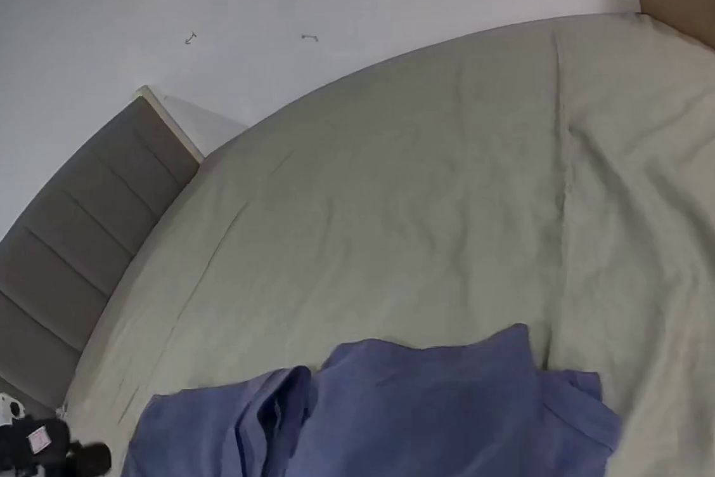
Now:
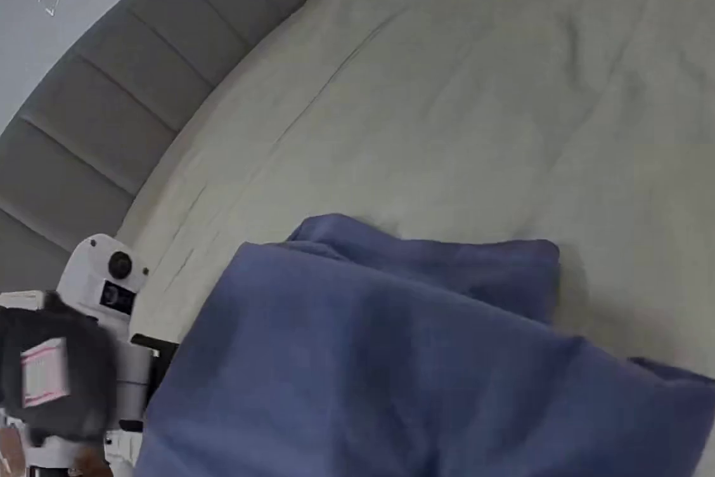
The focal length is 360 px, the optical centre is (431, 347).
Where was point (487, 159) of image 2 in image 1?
[273, 321]
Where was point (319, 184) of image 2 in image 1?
[202, 345]
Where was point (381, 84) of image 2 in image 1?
[233, 272]
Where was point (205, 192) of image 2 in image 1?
[138, 352]
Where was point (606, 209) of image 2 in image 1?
[317, 335]
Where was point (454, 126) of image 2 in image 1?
[262, 302]
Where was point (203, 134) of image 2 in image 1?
[131, 303]
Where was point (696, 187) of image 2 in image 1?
[361, 307]
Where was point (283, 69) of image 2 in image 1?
[181, 251]
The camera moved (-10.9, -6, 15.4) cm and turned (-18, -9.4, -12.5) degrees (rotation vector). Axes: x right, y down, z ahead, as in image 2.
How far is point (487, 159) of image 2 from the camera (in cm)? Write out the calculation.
Match in image 1: (273, 321)
Lens distortion: too large to triangulate
Depth ≈ 16.8 cm
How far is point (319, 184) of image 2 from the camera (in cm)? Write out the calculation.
Match in image 1: (202, 345)
Lens distortion: too large to triangulate
Depth ≈ 21.8 cm
